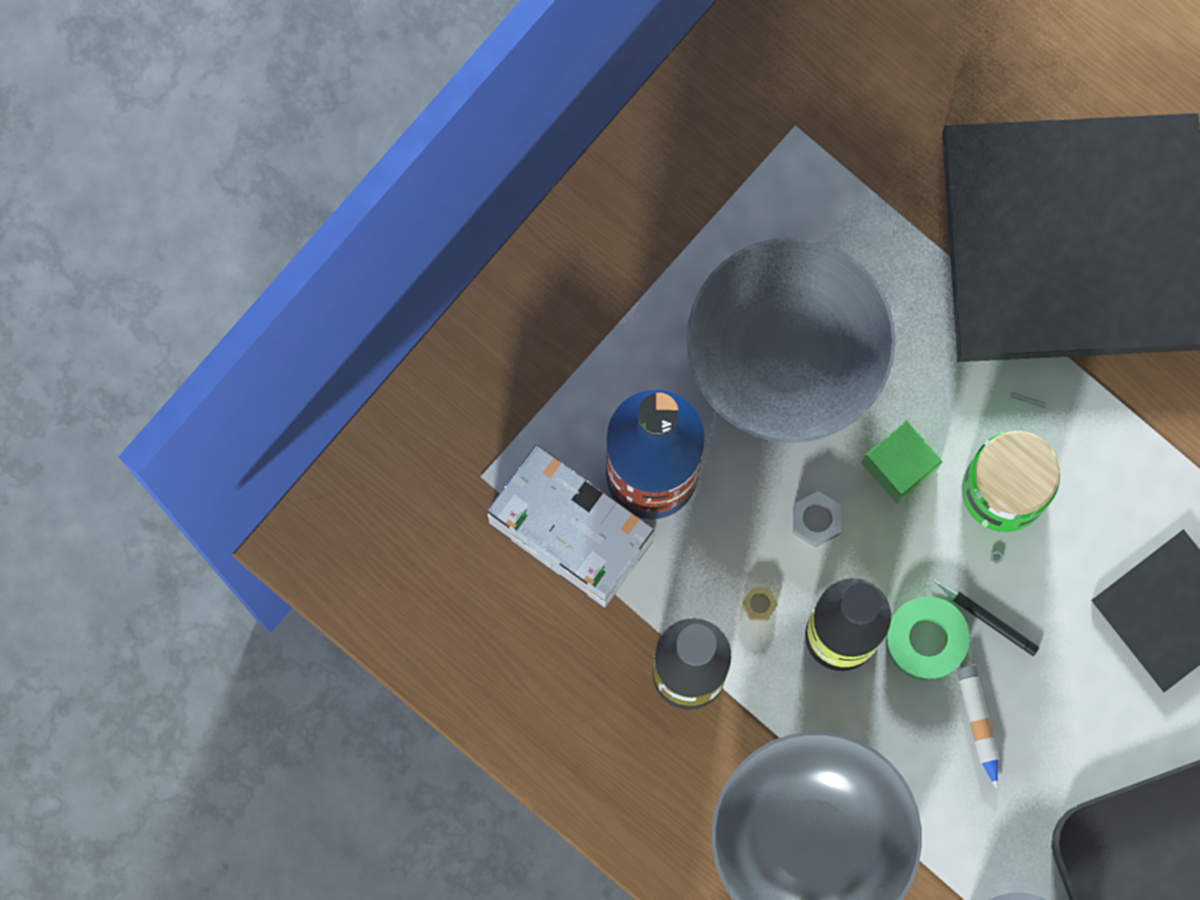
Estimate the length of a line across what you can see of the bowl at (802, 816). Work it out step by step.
Real span ≈ 16.4 cm
Opposite edges: (714, 816), (919, 816)
Span in the image = 919 − 714 = 205 px
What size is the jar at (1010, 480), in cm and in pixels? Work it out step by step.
Real span ≈ 7.0 cm
Opposite edges: (974, 456), (1047, 505)
Span in the image = √((1047 − 974)² + (505 − 456)²) = 88 px
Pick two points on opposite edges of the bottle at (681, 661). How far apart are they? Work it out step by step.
Real span ≈ 5.8 cm
Opposite edges: (654, 657), (728, 670)
Span in the image = √((728 − 654)² + (670 − 657)²) = 75 px
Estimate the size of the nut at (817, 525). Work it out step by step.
Real span ≈ 4.4 cm
Opposite edges: (817, 492), (817, 546)
Span in the image = 546 − 492 = 54 px
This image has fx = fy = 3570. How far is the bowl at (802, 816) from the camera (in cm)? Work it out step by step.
Distance = focal length × real span / span in the image = 3570 × 16.4 / 205 = 285.6 cm
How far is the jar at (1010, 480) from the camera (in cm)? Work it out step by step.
Distance = focal length × real span / span in the image = 3570 × 7.0 / 88 = 284.0 cm
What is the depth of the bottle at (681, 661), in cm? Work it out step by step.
Distance = focal length × real span / span in the image = 3570 × 5.8 / 75 = 276.1 cm
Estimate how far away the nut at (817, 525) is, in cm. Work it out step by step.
Distance = focal length × real span / span in the image = 3570 × 4.4 / 54 = 290.9 cm
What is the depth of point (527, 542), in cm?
287.9
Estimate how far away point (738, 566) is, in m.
2.942
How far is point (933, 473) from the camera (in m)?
2.952
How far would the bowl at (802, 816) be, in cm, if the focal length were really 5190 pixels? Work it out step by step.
Distance = focal length × real span / span in the image = 5190 × 16.4 / 205 = 415.2 cm
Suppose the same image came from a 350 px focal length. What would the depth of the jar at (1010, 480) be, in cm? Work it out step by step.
Distance = focal length × real span / span in the image = 350 × 7.0 / 88 = 27.8 cm
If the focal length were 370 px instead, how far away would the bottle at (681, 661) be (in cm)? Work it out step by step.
Distance = focal length × real span / span in the image = 370 × 5.8 / 75 = 28.6 cm
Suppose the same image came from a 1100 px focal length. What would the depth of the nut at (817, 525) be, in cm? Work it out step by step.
Distance = focal length × real span / span in the image = 1100 × 4.4 / 54 = 89.6 cm
